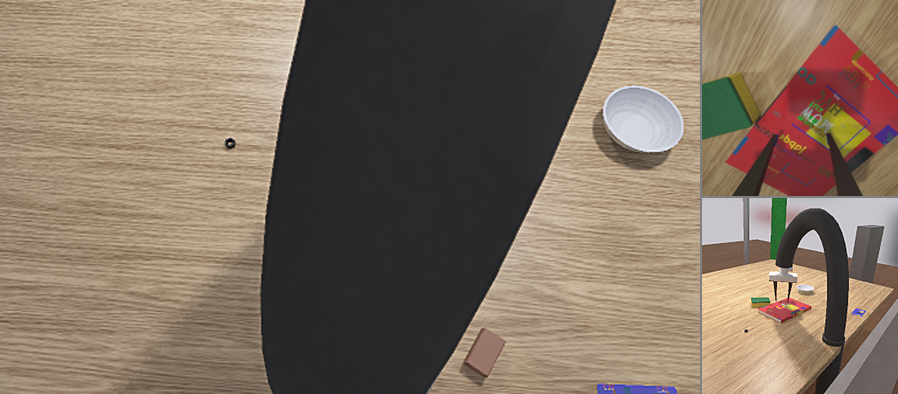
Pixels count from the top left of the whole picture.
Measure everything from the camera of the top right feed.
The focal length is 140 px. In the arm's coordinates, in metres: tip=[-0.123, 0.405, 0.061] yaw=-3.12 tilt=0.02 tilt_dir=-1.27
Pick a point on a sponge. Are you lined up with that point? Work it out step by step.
Sponge: at (717, 108)
Spot straight below the gripper: (803, 124)
Error right in the image: about -0.089 m
Error up in the image: about 0.031 m
Image right, in the arm's axes = (cos(yaw), sin(yaw)) = (cos(-3.12), sin(-3.12)) = (-1.000, -0.022)
Image up, in the arm's axes = (-sin(yaw), cos(yaw)) = (0.022, -1.000)
Move = error right * image right + error up * image up = -0.089 * (-1.000, -0.022) + 0.031 * (0.022, -1.000) = (0.090, -0.029) m
Goal = tip + move = (-0.123, 0.405) + (0.090, -0.029) = (-0.033, 0.376) m
Distance to move = sqrt(0.090^2 + (-0.029)^2) = 0.095 m
Lined up (within 0.02 m)? 0.095 >= 0.02, so no
